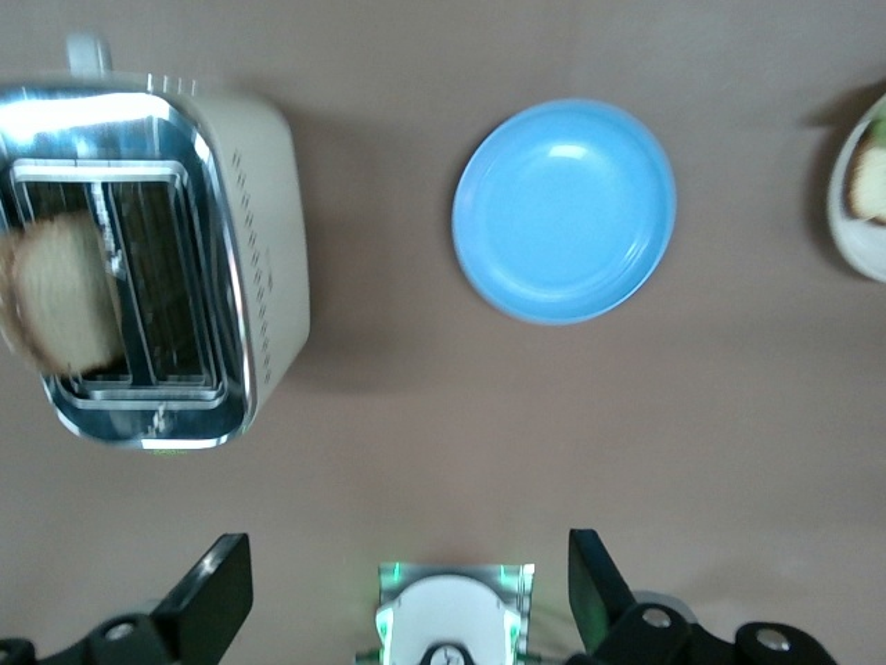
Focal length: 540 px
Q: Look at the bread slice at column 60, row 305. Is the plate at column 564, row 208 closer to the camera than that, or farther?
A) closer
B) farther
A: B
Q: Is the toaster placed to the left of the hand?
A) No
B) Yes
A: B
Q: i want the bread slice at column 60, row 305 where the toaster at column 183, row 173 is. how far left/right, up/down and forward/back in camera terms?
A) right by 8.4 cm, up by 7.8 cm, back by 1.2 cm
B) left by 8.4 cm, down by 7.8 cm, back by 1.2 cm
C) right by 8.4 cm, down by 7.8 cm, back by 1.2 cm
D) left by 8.4 cm, up by 7.8 cm, back by 1.2 cm
A: A
Q: Is the gripper situated to the left of the plate at column 564, row 208?
A) Yes
B) No
A: A
